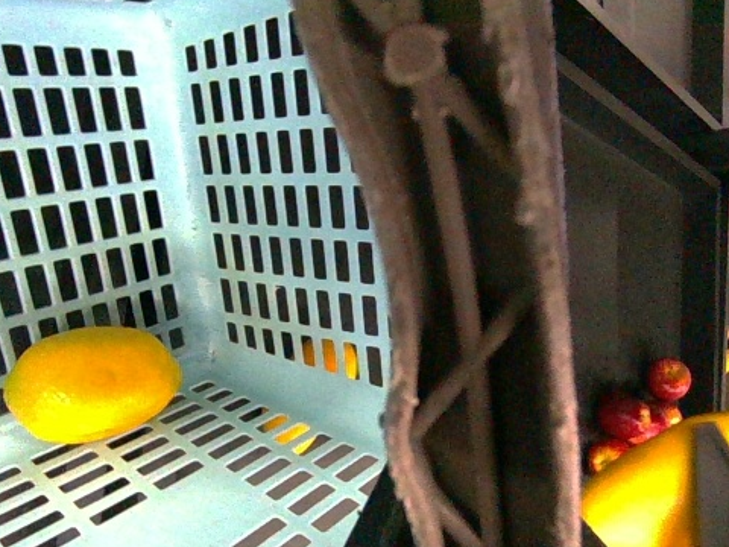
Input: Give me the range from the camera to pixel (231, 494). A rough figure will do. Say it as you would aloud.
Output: Two hundred seventy-two millimetres.
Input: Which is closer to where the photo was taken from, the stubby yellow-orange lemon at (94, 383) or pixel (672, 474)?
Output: Pixel (672, 474).
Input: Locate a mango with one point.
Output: (667, 491)
